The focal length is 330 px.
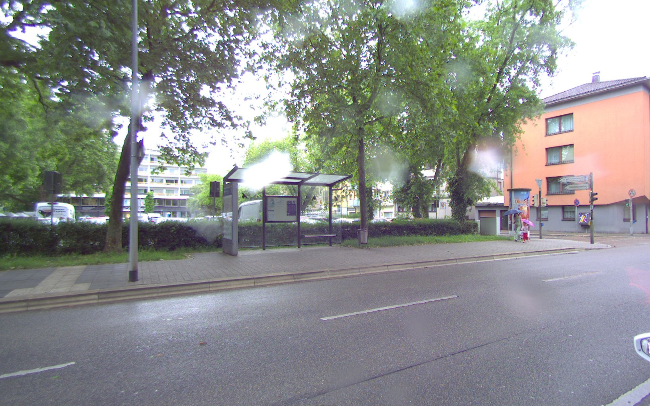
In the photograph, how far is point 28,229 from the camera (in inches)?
423

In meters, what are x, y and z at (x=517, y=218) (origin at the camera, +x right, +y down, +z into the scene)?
(10.23, 0.67, 17.99)

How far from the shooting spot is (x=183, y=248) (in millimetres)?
12311

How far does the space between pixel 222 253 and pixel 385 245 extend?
20.2 ft

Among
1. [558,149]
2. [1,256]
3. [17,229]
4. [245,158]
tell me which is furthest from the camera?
[245,158]

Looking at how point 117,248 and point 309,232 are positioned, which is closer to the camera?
point 117,248

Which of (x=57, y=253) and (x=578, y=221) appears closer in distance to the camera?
(x=57, y=253)

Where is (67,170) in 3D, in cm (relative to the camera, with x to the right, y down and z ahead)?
(-3793, -486, 4857)

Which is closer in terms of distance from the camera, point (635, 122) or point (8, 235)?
point (8, 235)

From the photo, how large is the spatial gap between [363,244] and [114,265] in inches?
342

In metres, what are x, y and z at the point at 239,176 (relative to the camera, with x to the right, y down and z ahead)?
(-3.27, -1.02, 12.38)

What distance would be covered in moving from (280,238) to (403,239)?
5677mm

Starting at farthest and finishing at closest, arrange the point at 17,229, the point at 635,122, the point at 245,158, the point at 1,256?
the point at 245,158, the point at 635,122, the point at 17,229, the point at 1,256

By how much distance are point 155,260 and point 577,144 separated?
3515 cm

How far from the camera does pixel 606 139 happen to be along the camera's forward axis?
2846cm

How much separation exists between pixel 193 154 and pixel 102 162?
40723 mm

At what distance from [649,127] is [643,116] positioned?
6.46 feet

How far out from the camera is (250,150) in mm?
41117

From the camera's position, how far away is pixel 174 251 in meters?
11.1

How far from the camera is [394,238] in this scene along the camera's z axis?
1486cm

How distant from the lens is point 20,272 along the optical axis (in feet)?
24.6

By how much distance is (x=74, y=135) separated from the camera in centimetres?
2101

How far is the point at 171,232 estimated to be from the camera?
41.7 ft
